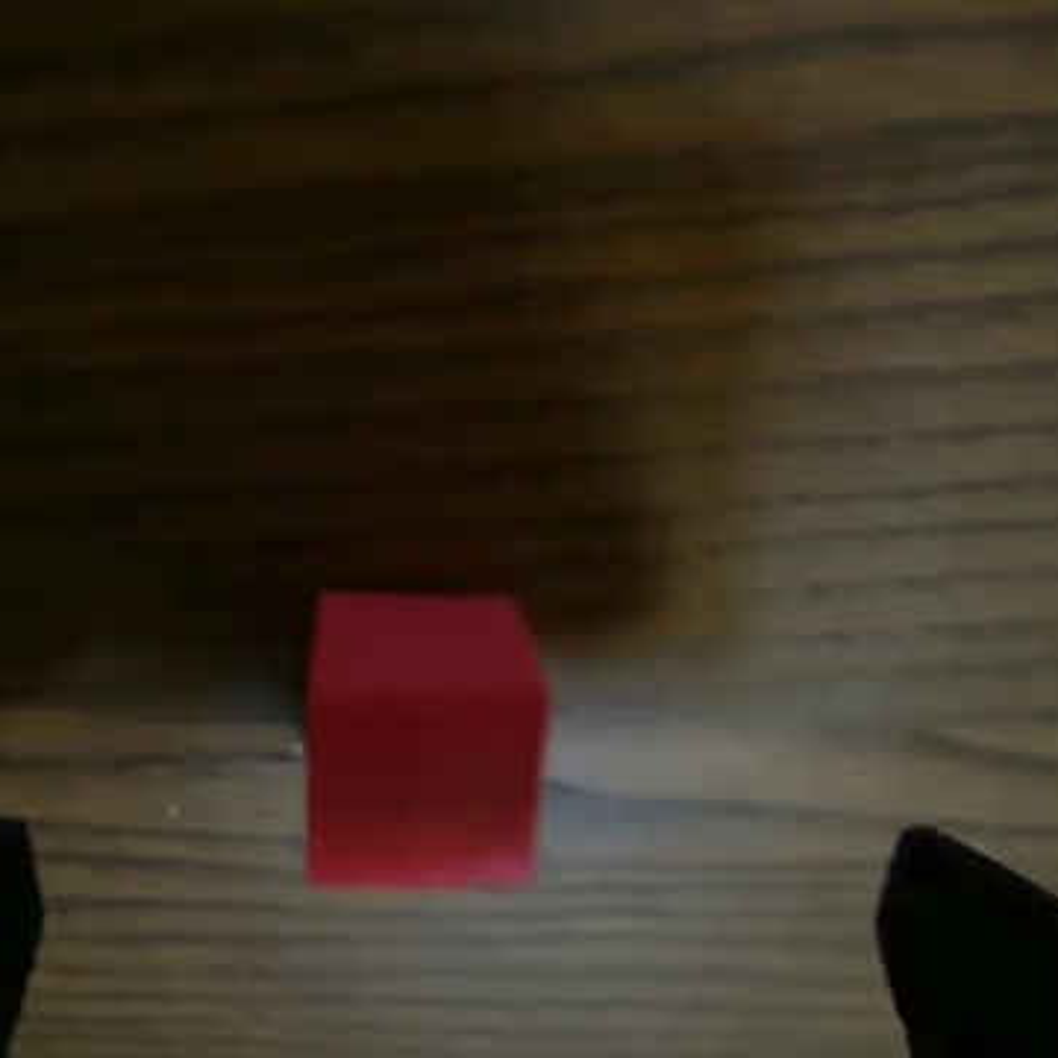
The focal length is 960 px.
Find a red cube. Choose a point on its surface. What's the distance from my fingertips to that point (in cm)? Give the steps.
Where the fingertips would meet: pixel (448, 884), depth ≈ 9.6 cm
Red cube: pixel (424, 739), depth ≈ 10.1 cm
Ahead = object depth - fingertip depth = 10.1 - 9.6 = 0.5 cm
Right of the fingertips ≈ -0.3 cm
Down from the fingertips ≈ -1.4 cm
Distance = √(ahead² + right² + down²) = √(0.5² + (-0.3)² + (-1.4)²) = 1.5 cm
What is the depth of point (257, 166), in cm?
10.6
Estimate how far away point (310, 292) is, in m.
0.11
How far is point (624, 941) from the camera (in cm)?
14.7
